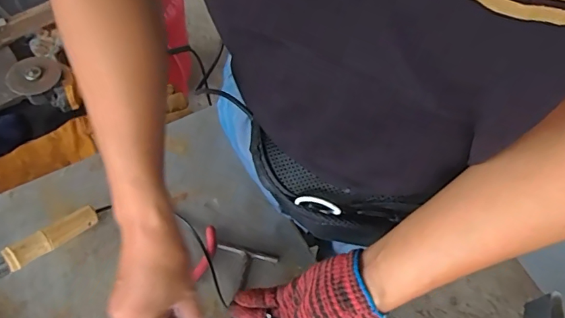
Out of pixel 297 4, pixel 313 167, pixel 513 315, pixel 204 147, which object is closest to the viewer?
pixel 297 4

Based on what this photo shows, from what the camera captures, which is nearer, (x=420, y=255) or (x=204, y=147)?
(x=420, y=255)

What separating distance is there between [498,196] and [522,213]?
0.060 ft

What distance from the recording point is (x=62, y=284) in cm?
54.6

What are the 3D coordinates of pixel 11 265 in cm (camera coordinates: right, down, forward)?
(-31.5, 12.4, 49.3)

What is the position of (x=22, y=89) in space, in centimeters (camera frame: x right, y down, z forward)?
(-47.5, -12.7, 80.2)

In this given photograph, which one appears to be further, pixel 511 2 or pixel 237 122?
pixel 237 122

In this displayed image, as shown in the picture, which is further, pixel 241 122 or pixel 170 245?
pixel 241 122

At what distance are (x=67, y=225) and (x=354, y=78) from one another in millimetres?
418

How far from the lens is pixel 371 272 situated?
15.64 inches

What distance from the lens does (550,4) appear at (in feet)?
0.700

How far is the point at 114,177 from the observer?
0.390 meters

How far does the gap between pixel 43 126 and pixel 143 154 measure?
1.893 ft

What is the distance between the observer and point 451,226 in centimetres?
36.5

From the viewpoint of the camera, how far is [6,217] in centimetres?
57.7

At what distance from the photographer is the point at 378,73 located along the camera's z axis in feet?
0.954

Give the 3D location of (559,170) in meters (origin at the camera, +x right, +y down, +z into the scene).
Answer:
(0.173, 0.009, 0.318)

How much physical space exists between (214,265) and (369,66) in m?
0.364

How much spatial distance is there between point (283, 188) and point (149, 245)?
0.453 feet

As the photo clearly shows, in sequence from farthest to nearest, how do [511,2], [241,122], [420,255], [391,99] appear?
1. [241,122]
2. [420,255]
3. [391,99]
4. [511,2]

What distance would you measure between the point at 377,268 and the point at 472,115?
165mm

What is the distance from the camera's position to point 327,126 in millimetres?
381

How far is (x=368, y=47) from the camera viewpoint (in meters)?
0.279
